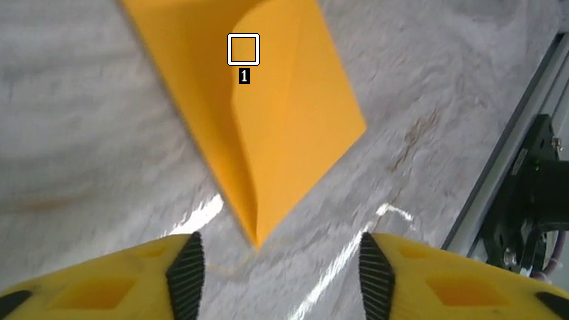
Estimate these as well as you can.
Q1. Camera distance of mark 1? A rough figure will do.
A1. 163 millimeters.

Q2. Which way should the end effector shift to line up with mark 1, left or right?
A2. Left.

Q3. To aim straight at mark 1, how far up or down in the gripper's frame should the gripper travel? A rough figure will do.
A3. Up by 24 millimeters.

